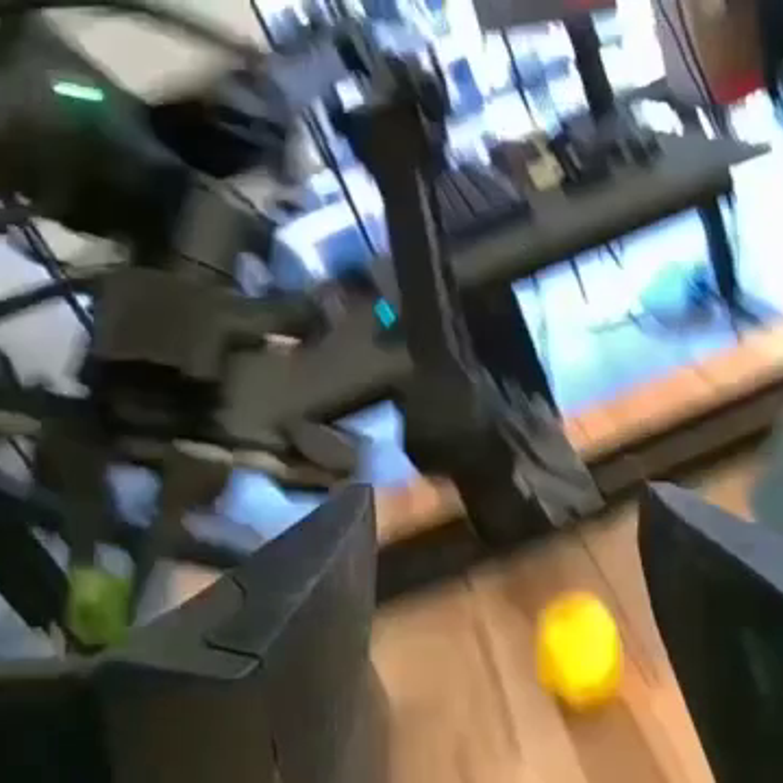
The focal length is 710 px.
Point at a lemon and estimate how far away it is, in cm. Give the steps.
Location: (577, 647)
Endpoints: (579, 592), (579, 712)
Apparent span = 712 - 592 = 120 px
Actual span ≈ 7.4 cm
Depth = focal length · actual span / apparent span = 710 · 7.4 / 120 = 43.8 cm
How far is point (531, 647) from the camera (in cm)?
51.4
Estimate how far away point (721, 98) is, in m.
2.11
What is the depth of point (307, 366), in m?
0.99
